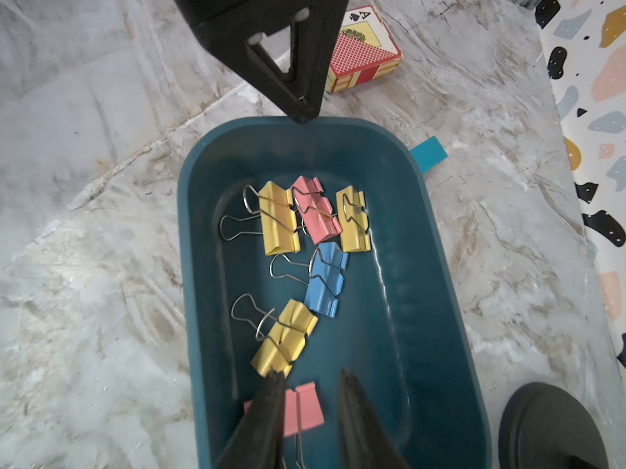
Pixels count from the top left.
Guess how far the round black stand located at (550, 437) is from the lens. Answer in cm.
About 22.9 centimetres from the camera.
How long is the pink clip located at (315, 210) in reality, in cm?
Maybe 5.2 centimetres.
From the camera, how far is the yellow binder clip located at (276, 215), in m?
Estimated at 0.200 metres.
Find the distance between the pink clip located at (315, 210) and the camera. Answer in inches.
I'd estimate 8.3 inches.
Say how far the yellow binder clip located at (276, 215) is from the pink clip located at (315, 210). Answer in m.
~0.032 metres
